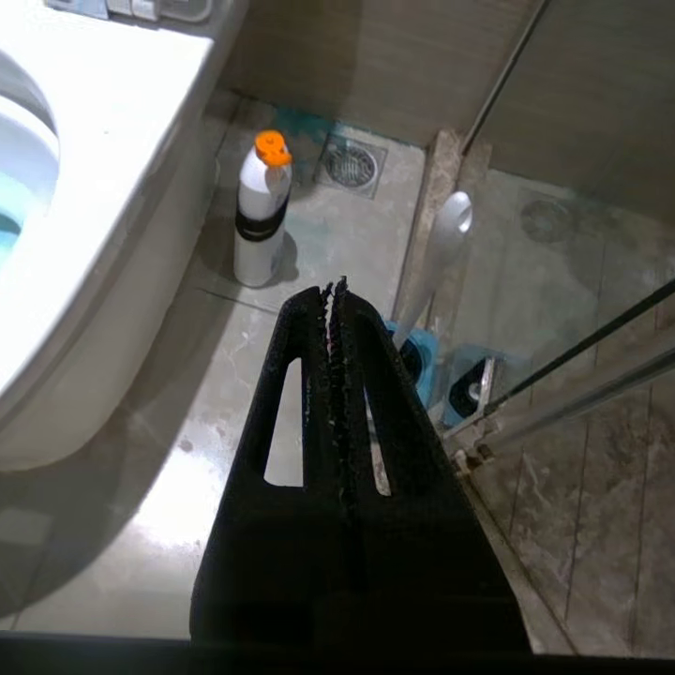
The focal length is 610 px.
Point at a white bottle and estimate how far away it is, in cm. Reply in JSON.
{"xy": [265, 174], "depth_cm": 65.9}
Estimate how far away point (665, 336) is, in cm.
26.9
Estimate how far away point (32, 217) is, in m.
0.603
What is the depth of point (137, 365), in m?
0.806
